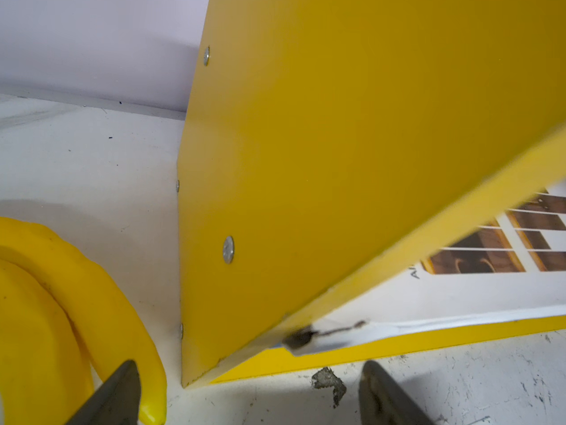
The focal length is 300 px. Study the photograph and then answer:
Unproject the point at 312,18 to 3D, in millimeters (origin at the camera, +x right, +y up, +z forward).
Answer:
(7, 45, 75)

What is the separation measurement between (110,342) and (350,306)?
0.449 feet

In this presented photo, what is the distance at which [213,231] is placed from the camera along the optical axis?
0.498 feet

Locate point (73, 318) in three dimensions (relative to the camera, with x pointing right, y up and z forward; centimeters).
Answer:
(-11.8, -5.6, 15.9)

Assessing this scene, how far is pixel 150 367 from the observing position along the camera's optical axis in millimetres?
163

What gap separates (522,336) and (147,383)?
43.0cm

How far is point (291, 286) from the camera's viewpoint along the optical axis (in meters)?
0.078

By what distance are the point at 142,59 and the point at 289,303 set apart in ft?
1.093

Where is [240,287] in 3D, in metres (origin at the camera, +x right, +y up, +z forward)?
(-0.016, -0.026, 0.112)

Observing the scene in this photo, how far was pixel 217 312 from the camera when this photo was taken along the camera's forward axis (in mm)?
138

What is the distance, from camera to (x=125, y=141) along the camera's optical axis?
0.968 feet

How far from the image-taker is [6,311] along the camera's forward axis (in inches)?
5.36

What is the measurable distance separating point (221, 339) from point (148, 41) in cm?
29.9

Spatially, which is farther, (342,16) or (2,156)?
(2,156)

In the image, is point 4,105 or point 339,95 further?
point 4,105

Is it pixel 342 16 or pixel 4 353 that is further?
pixel 4 353

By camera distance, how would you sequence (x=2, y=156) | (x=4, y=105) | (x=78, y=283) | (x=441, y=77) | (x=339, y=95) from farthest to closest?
(x=4, y=105), (x=2, y=156), (x=78, y=283), (x=339, y=95), (x=441, y=77)

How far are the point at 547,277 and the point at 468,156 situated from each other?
160 millimetres

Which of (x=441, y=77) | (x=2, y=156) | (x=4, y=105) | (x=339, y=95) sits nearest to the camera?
(x=441, y=77)

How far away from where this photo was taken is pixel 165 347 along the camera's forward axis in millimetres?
219

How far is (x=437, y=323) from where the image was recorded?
0.114m

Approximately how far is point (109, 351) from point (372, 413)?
0.451 feet

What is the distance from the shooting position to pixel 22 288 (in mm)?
146
